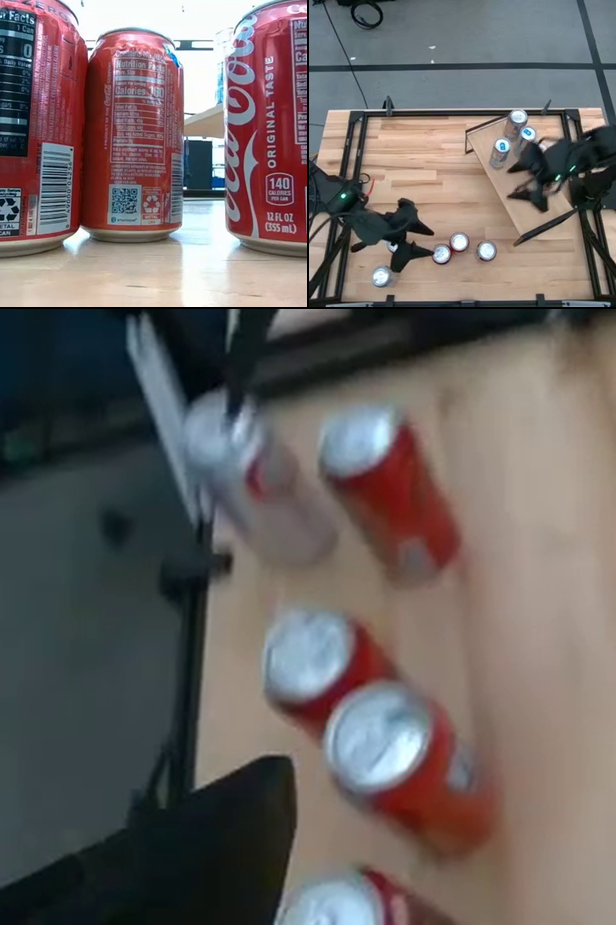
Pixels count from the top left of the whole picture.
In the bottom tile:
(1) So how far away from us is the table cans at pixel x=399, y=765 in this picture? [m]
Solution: 0.372 m
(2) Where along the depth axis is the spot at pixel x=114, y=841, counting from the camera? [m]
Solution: 0.084 m
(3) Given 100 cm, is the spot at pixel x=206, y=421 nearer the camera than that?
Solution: yes
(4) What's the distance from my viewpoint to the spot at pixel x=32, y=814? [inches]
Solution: 67.9 in
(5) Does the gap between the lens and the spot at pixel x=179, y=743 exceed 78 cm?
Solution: no
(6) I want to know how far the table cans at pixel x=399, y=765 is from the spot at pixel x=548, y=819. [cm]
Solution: 13.1 cm
